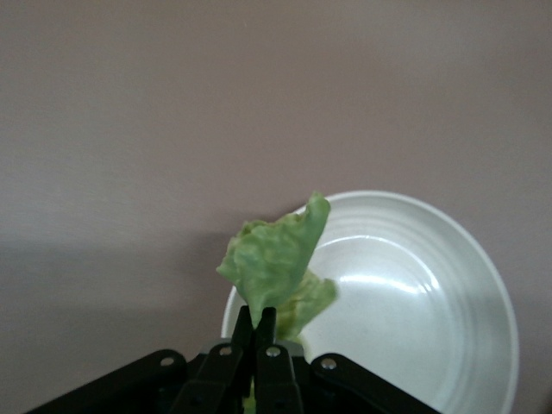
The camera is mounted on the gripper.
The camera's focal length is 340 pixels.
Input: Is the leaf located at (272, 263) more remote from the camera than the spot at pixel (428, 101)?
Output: No
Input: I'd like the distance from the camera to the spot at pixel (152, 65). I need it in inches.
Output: About 9.9 in
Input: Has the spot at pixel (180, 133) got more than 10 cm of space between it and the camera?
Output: Yes
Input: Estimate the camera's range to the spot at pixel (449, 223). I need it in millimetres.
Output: About 236 mm
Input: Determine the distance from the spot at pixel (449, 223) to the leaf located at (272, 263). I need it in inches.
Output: About 6.0 in
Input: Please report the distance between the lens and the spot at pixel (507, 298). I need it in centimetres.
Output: About 23.5 cm
